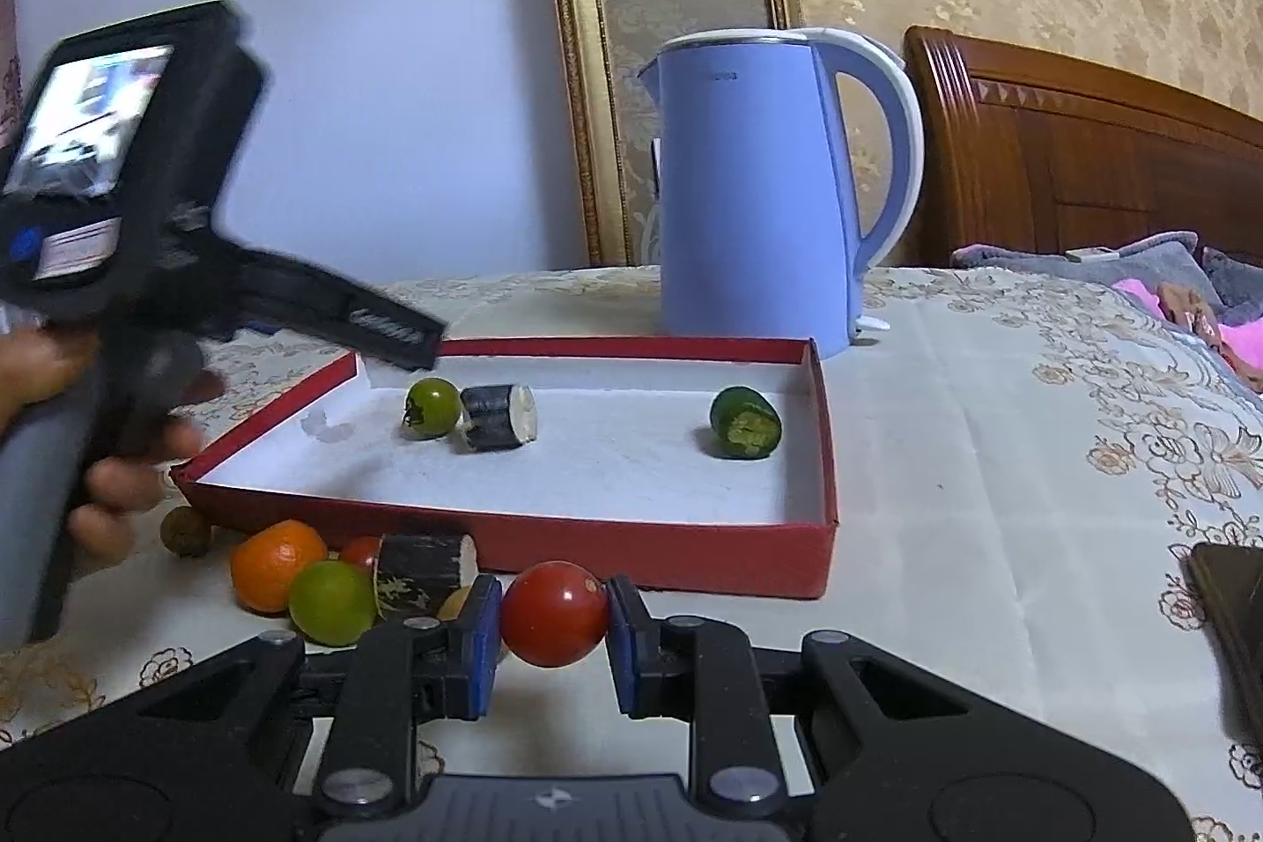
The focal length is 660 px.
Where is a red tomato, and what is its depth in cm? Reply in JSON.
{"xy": [556, 604], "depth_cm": 12.9}
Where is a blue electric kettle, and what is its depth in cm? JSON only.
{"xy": [766, 251], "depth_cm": 40.9}
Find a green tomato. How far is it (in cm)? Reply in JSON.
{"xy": [330, 596], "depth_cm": 22.6}
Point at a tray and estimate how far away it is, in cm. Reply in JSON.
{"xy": [619, 485], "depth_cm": 31.4}
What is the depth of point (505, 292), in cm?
68.7
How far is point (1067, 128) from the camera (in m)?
0.874
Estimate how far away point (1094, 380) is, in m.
0.340
